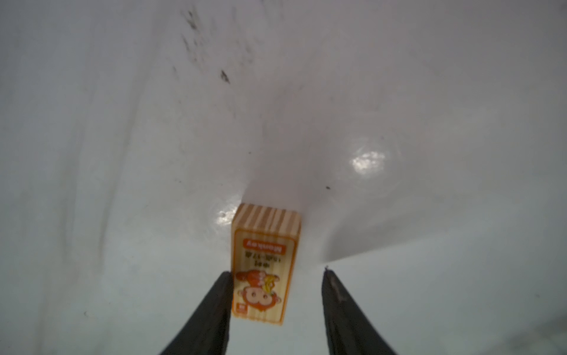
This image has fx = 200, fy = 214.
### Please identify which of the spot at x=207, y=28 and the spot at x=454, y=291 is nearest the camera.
the spot at x=207, y=28

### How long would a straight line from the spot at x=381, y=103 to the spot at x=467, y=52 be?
1.1 inches

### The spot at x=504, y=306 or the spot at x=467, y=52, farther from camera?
the spot at x=504, y=306

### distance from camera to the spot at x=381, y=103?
2.8 inches

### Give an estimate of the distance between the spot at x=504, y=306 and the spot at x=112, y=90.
8.2 inches

